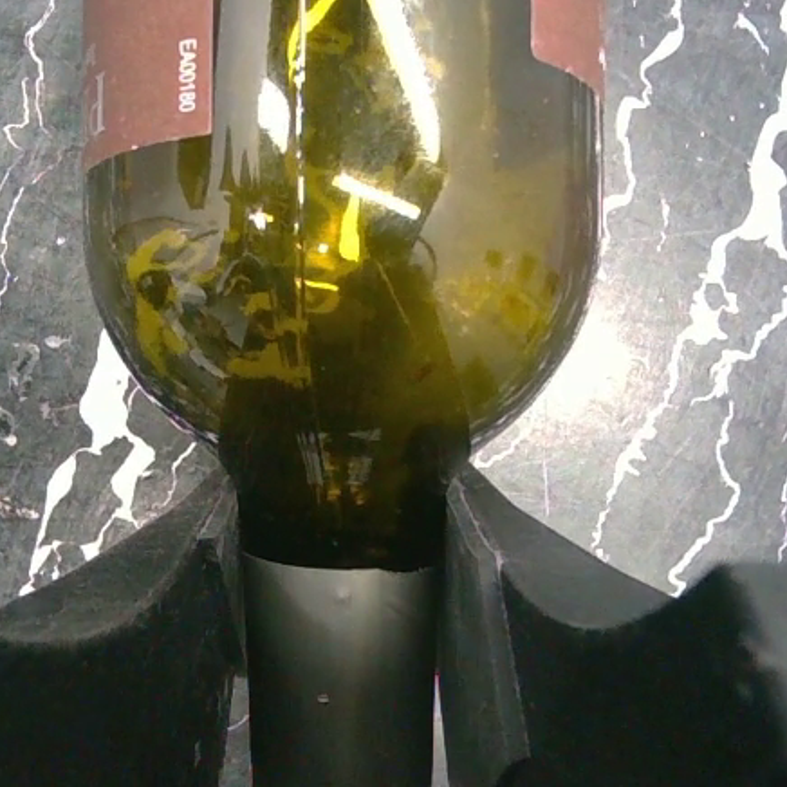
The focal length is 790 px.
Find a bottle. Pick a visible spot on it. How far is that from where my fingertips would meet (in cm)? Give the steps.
Where the fingertips would meet: at (345, 462), depth ≈ 14.9 cm
Bottle: at (345, 65), depth ≈ 9.2 cm
Ahead = object depth - fingertip depth = 9.2 - 14.9 = -5.7 cm
Right of the fingertips ≈ 0.1 cm
Down from the fingertips ≈ -5.4 cm
Distance = sqrt(ahead^2 + right^2 + down^2) = sqrt((-5.7)^2 + 0.1^2 + (-5.4)^2) = 7.9 cm
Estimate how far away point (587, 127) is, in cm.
10.8
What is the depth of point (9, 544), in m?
0.179
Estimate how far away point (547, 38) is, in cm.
10.0
